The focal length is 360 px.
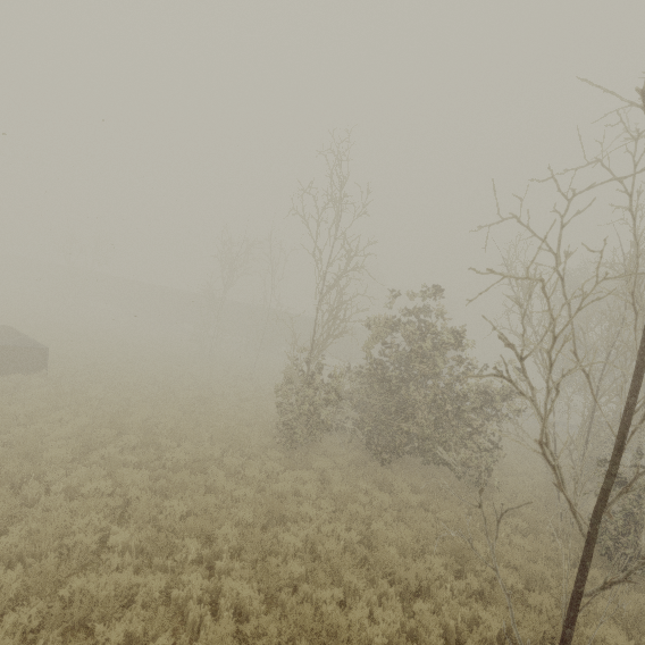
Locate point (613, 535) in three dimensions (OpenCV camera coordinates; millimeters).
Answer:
(7648, 5596, 9457)

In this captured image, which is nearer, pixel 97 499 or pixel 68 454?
pixel 97 499

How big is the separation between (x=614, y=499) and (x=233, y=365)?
25.8 m

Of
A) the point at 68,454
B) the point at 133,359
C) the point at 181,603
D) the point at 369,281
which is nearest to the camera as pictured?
the point at 181,603

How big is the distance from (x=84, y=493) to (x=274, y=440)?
21.0ft

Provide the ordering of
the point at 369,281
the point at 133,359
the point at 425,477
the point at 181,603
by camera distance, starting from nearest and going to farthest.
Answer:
the point at 181,603
the point at 425,477
the point at 133,359
the point at 369,281

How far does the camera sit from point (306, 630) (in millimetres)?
5791

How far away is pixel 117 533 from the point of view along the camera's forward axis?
7.37 meters

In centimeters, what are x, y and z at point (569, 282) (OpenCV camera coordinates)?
(1721, -276, 2476)

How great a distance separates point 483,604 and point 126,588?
686 centimetres

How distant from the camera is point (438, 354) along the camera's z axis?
11.9m

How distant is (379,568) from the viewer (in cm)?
781

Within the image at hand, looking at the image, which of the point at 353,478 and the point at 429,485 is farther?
the point at 429,485

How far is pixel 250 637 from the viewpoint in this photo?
557 centimetres

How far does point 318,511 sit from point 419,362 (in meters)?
5.49

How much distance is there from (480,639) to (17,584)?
748cm

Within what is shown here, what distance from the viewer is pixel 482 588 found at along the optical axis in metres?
8.03

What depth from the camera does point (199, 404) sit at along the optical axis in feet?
55.3

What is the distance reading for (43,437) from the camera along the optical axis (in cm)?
1069

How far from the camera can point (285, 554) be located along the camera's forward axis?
303 inches

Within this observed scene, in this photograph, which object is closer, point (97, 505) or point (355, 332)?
point (97, 505)

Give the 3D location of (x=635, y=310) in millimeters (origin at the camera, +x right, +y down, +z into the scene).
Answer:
(4614, -166, 5228)
